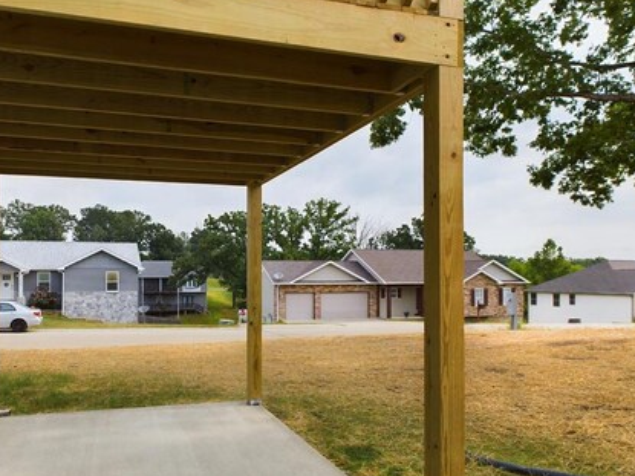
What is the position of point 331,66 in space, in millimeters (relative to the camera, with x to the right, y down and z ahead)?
(62, -942, 2854)

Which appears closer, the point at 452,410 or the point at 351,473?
the point at 452,410

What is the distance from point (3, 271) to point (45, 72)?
24.6 metres

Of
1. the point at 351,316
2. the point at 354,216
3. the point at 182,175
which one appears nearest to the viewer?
the point at 182,175

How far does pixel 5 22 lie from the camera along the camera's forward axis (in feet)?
6.98

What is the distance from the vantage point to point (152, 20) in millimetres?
1992

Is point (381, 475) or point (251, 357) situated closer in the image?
point (381, 475)

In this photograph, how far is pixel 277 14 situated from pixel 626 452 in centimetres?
451

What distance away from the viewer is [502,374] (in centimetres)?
804

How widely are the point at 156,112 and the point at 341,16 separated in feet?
4.56

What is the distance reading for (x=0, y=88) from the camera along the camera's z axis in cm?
283

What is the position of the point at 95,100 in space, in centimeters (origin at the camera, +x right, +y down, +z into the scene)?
(-140, -86, 307)

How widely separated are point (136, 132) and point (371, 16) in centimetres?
196

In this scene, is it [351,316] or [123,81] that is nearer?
[123,81]

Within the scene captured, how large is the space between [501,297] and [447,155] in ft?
98.2

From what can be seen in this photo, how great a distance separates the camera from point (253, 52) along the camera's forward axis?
2631 mm

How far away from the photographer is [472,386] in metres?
7.22

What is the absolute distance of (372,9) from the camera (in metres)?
2.44

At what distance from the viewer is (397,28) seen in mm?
2478

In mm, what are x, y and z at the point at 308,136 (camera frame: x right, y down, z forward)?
(-89, -785, 4002)

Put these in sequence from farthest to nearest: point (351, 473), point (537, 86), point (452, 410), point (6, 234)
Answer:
point (6, 234) → point (537, 86) → point (351, 473) → point (452, 410)

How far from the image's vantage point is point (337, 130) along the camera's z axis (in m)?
3.76

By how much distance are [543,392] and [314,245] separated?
98.2 ft
